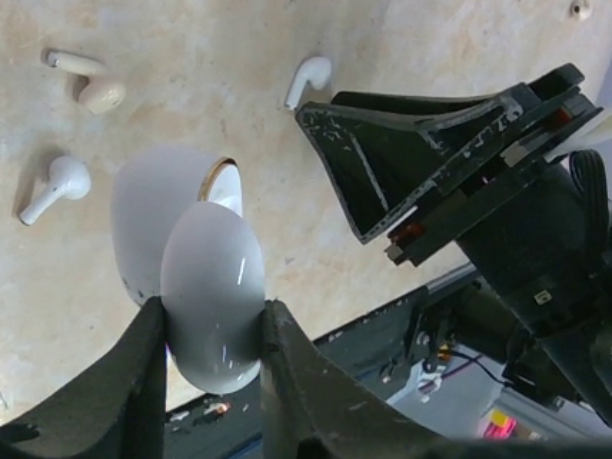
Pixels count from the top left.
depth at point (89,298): 27cm.
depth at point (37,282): 24cm.
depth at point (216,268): 12cm.
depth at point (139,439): 8cm.
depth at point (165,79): 26cm.
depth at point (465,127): 27cm.
